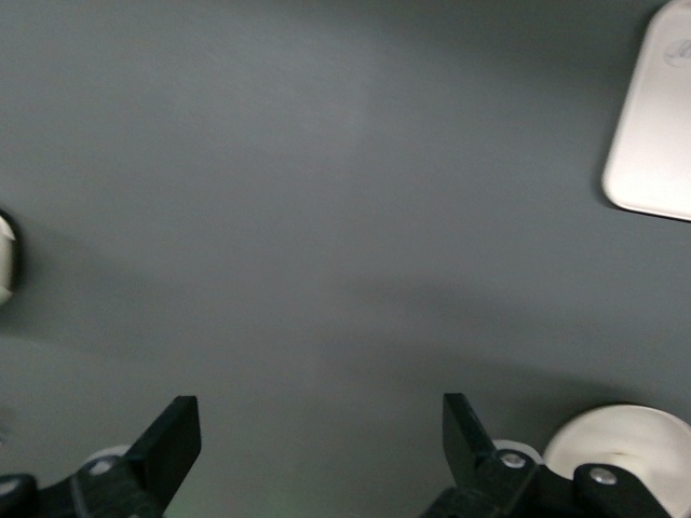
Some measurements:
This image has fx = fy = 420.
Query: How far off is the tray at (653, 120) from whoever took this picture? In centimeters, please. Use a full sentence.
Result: Measured from the camera, the tray at (653, 120) is 46.0 cm away.
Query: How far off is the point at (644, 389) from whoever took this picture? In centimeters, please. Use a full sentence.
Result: Measured from the camera, the point at (644, 389) is 52.9 cm away.
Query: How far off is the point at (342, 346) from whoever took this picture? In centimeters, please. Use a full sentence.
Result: Measured from the camera, the point at (342, 346) is 54.5 cm away.
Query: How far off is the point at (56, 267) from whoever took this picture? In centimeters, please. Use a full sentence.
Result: Measured from the camera, the point at (56, 267) is 55.0 cm away.
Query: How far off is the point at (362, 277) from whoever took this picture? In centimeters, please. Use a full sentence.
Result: Measured from the camera, the point at (362, 277) is 52.5 cm away.
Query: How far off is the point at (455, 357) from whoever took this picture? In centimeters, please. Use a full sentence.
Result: Measured from the camera, the point at (455, 357) is 53.8 cm away.
